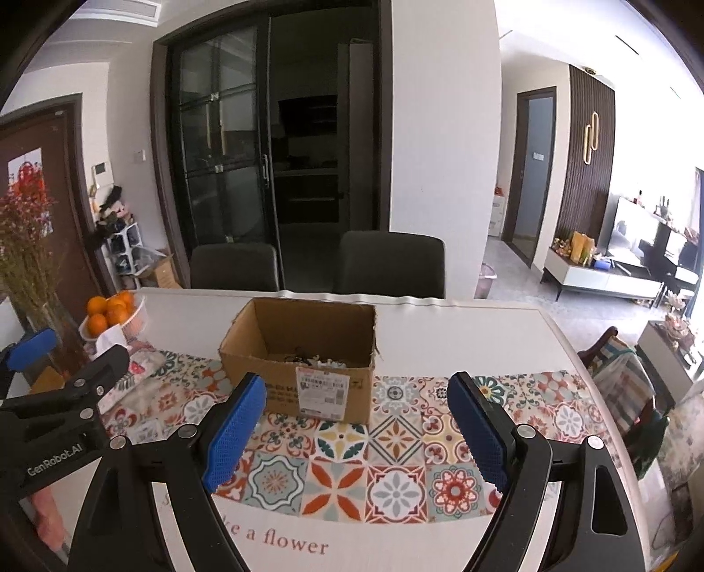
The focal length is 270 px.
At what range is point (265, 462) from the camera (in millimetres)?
369

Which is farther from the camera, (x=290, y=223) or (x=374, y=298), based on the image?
(x=290, y=223)

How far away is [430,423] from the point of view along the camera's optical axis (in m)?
0.434

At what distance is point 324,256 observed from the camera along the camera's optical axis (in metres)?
2.728

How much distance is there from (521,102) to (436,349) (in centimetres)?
380.0

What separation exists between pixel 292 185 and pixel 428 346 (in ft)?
10.573

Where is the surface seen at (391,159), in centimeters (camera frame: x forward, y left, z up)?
(129.2, -18.9, 76.0)

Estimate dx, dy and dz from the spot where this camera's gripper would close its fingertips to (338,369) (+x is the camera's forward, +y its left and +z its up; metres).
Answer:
(0.223, 0.025, -0.052)

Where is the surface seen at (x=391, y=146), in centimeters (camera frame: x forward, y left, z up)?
(125.1, -18.9, 82.3)

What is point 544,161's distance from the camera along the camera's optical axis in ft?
8.875

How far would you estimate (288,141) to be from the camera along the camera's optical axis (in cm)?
298.5

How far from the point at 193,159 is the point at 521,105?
378.1cm

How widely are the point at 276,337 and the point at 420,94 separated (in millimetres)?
1362

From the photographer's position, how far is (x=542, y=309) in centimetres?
71.4

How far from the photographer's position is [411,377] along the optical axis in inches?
20.82

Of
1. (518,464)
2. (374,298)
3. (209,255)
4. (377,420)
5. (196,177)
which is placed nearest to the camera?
(518,464)

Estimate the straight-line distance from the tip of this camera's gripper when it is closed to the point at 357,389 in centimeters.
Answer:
25.8

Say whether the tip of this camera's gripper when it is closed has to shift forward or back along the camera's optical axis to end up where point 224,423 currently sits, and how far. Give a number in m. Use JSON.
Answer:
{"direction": "back", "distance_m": 0.048}

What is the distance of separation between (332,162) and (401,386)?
3.249 meters

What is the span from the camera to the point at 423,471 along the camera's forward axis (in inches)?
14.05

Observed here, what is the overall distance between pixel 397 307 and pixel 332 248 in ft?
7.453

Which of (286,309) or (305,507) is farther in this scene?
(286,309)

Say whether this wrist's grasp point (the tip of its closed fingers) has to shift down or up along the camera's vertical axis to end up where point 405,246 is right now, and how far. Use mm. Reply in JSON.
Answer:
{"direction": "up", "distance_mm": 230}

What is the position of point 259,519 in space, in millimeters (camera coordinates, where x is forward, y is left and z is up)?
(284, 140, -316)

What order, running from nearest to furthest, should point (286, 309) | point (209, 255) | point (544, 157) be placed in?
point (286, 309) → point (209, 255) → point (544, 157)

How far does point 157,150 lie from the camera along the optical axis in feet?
4.102

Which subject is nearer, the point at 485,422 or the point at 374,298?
the point at 485,422
